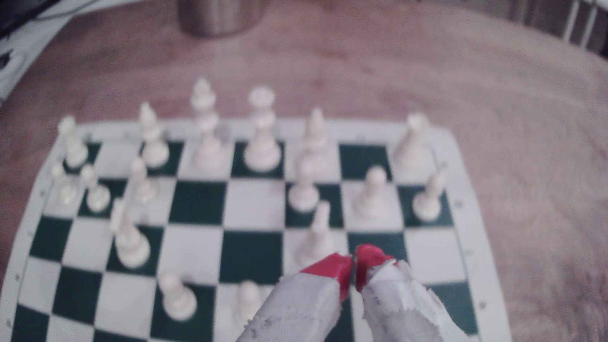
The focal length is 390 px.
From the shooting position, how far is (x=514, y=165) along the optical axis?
0.292 metres

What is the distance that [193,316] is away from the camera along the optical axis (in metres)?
0.188

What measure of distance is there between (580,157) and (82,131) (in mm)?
472

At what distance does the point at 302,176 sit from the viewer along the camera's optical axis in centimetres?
23.2

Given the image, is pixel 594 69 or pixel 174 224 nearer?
pixel 174 224

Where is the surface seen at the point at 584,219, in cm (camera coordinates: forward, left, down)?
(25.8, -22.8, 3.5)

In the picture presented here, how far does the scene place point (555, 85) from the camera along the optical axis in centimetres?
40.8

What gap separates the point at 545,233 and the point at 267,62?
28.8cm

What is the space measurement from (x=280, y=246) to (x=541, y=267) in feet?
0.592

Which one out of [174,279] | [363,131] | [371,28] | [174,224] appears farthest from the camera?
[371,28]

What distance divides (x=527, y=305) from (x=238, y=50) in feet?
1.122

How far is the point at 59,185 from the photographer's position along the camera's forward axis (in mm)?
214

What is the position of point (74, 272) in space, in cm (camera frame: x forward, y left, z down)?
(19.2, 15.4, 5.9)

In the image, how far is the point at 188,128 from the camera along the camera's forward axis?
0.941 feet

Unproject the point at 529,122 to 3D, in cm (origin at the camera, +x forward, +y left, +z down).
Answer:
(33.6, -21.1, -5.7)

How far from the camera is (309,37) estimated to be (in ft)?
1.288

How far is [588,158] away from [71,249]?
463 millimetres

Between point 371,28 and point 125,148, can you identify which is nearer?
point 125,148

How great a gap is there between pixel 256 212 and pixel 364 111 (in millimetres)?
132

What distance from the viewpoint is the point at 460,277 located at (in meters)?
0.220

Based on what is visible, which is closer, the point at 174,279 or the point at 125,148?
the point at 174,279

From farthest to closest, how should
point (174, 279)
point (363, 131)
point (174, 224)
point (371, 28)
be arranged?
point (371, 28), point (363, 131), point (174, 224), point (174, 279)

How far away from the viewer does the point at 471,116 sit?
328mm
